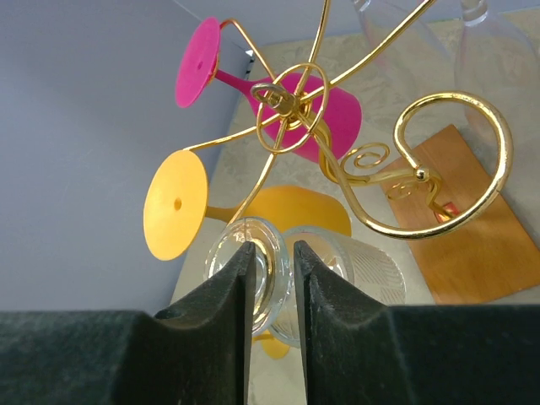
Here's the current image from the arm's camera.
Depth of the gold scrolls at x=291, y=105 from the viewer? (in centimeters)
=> 19.0 cm
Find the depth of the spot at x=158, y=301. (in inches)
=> 34.4 in
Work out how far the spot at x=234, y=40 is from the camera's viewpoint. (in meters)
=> 0.834 m
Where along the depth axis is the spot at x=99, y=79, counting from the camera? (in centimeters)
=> 66.9 cm
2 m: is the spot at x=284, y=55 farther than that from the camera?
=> no
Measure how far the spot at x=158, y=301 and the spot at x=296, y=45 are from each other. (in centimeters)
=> 71.7 cm
